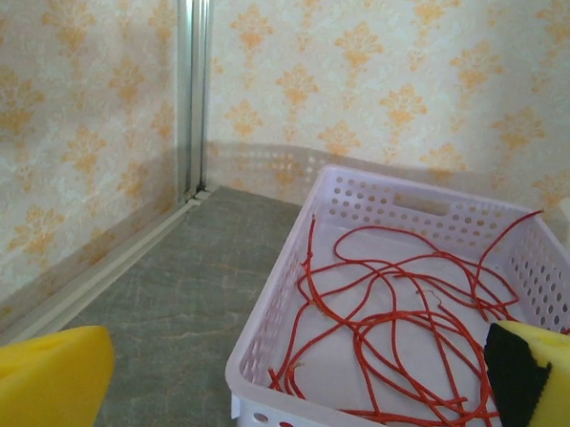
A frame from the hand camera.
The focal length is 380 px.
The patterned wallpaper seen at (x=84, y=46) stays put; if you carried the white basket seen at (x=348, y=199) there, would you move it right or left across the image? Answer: left
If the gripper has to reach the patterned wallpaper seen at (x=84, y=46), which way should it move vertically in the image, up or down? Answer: up
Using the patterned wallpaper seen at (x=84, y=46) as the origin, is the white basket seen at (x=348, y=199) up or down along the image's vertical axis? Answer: down
